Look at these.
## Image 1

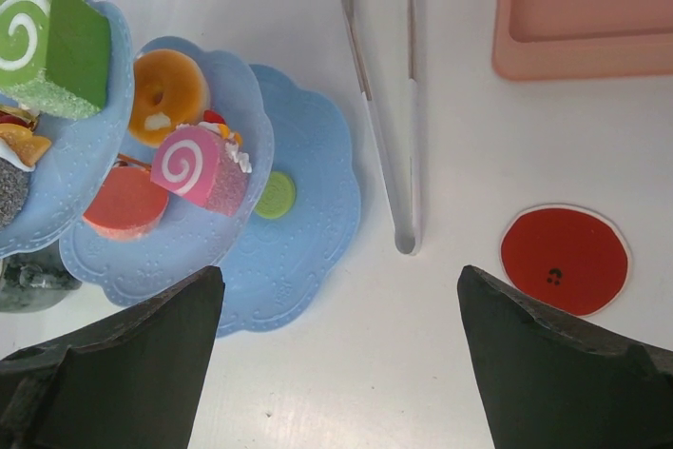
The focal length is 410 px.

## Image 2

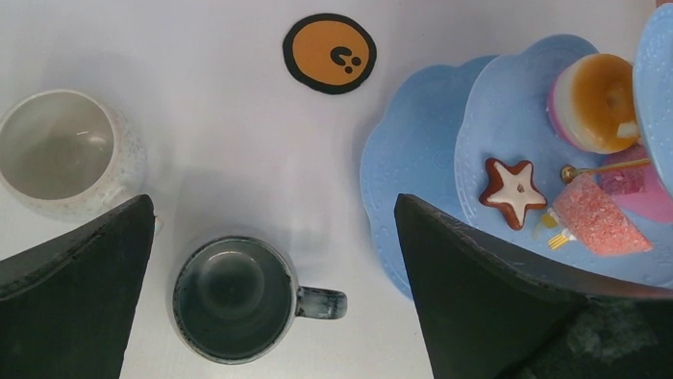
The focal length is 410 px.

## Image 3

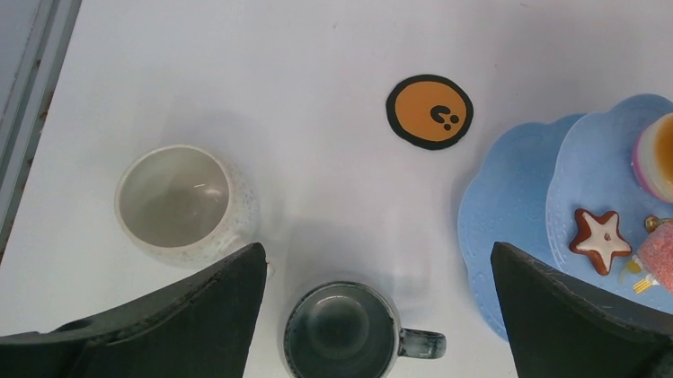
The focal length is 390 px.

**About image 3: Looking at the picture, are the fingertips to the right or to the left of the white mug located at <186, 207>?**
right

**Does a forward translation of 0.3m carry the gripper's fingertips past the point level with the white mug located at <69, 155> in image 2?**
Yes

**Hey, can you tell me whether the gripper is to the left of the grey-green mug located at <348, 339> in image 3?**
No

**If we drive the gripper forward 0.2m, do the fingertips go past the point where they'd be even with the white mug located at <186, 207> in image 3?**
Yes

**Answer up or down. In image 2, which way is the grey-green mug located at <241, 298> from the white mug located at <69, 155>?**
down

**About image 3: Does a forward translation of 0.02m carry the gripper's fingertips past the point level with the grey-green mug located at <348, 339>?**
No

